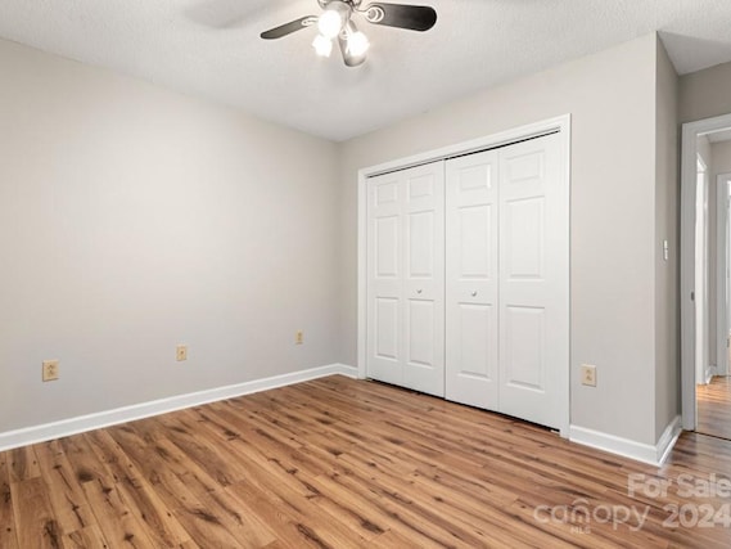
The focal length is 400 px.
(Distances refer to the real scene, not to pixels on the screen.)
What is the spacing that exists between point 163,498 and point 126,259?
1664 mm

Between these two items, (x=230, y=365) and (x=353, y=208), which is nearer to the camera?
(x=230, y=365)

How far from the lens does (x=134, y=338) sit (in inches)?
111

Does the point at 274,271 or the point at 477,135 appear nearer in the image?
the point at 477,135

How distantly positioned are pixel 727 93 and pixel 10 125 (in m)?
4.44

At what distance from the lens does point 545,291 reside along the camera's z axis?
2755 mm

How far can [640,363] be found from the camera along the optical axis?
2.36 m

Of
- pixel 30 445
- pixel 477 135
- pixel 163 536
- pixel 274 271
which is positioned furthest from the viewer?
pixel 274 271

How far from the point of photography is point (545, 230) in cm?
276

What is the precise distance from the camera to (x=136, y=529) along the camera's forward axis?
63.1 inches

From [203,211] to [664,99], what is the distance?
3.22 m

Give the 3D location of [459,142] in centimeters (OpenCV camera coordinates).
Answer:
(73, -104, 320)

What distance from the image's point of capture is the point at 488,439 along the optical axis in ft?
8.42

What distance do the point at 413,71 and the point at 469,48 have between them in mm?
415

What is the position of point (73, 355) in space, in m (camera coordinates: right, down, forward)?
(-1.89, 0.53, 2.55)

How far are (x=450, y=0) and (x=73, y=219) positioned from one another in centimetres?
258

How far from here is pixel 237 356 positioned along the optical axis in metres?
3.41

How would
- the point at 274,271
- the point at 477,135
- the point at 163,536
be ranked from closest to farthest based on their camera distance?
the point at 163,536 → the point at 477,135 → the point at 274,271

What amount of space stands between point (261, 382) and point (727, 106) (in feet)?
12.8

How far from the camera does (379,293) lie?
3901 millimetres

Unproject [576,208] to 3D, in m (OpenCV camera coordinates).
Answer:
(1.32, -0.41, 2.60)

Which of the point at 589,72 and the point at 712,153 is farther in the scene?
the point at 712,153

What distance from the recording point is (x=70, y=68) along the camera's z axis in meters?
2.53
